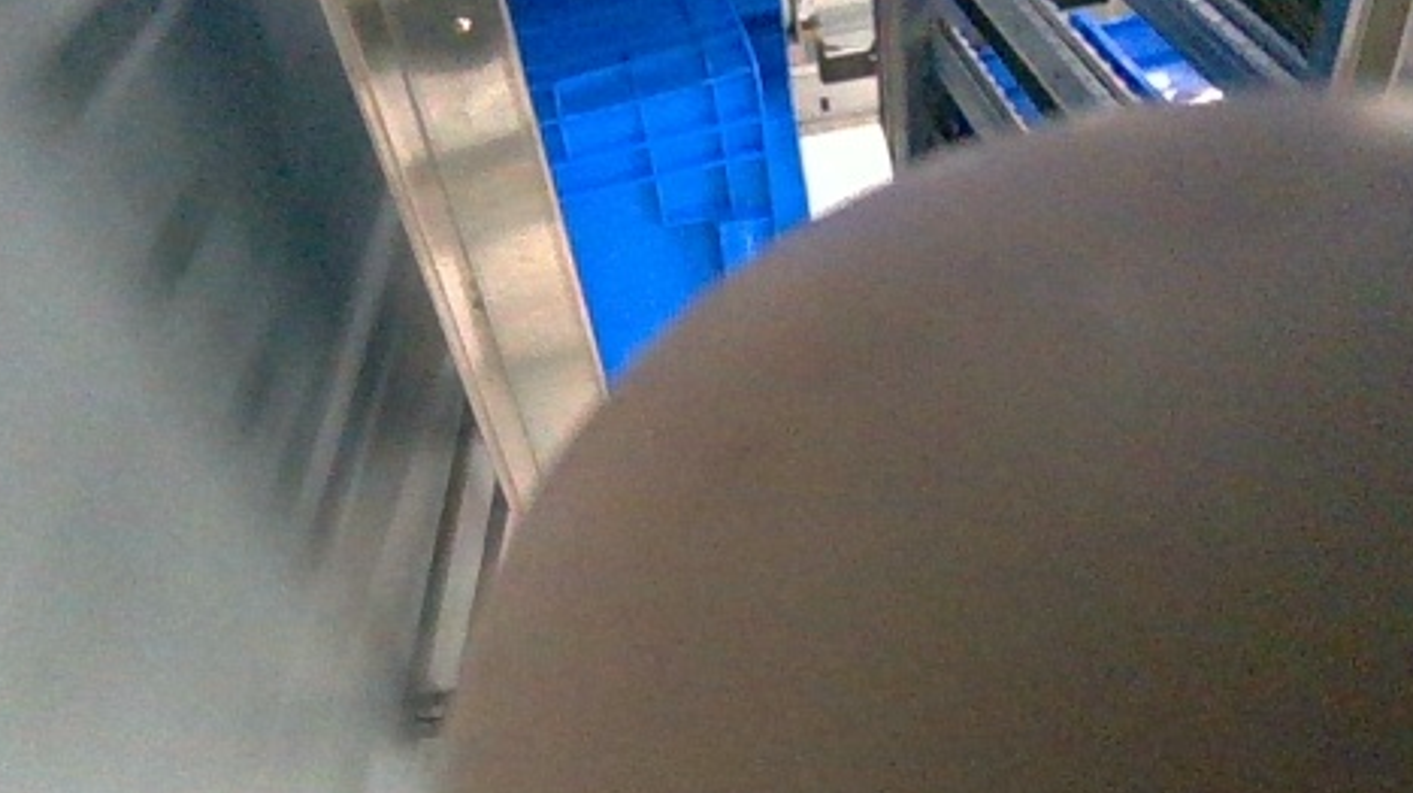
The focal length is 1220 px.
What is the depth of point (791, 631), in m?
0.072
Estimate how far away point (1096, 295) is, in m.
0.074
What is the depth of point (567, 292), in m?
0.850
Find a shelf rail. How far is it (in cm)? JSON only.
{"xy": [428, 98], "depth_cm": 75.7}
